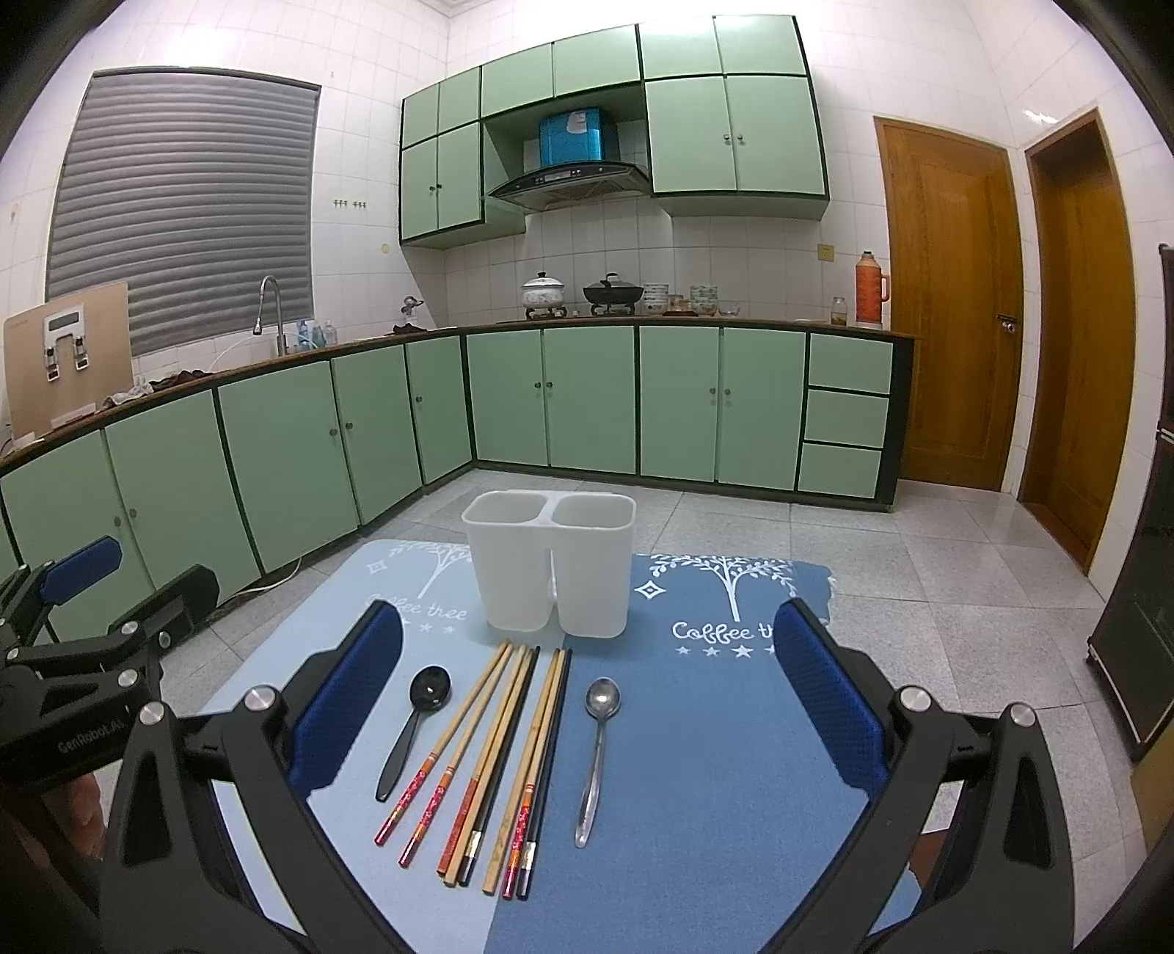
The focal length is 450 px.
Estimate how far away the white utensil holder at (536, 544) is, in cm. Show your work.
True size ~ 14.3 cm
Edges: (472, 555), (630, 567)
Apparent size = sqrt((630 - 472)**2 + (567 - 555)**2) = 158 px
Depth = focal length * true size / apparent size = 450 * 14.3 / 158 = 40.7 cm
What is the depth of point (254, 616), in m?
1.17
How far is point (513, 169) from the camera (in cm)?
220.1
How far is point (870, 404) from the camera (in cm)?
159.2
